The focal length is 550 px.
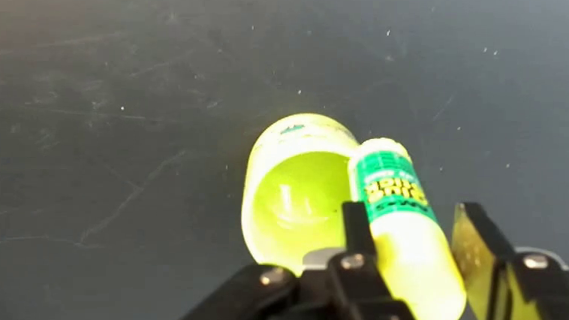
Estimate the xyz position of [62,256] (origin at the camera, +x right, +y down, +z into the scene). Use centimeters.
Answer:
(-16.0, 7.0, 40.7)

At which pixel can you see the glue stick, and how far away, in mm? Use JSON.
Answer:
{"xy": [412, 238], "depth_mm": 160}

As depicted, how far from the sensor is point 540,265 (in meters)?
0.122

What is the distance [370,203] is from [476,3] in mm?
245

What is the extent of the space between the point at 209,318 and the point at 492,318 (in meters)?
0.074

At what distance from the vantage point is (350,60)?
0.375 m

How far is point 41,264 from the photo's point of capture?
1.339 ft

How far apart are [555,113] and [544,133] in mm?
16

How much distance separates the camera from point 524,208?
1.348 feet

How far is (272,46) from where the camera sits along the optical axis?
0.371 m

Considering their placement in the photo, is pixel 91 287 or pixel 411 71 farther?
pixel 91 287

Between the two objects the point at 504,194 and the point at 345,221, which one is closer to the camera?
the point at 345,221

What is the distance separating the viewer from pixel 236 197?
39.9 cm

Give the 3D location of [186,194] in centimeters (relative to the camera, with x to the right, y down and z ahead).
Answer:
(-6.9, 2.5, 39.7)

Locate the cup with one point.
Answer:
(294, 205)

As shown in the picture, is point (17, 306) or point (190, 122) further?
point (17, 306)

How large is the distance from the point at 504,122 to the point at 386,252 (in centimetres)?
27.1

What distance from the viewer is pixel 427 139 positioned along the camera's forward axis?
393 millimetres

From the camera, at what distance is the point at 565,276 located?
118 mm
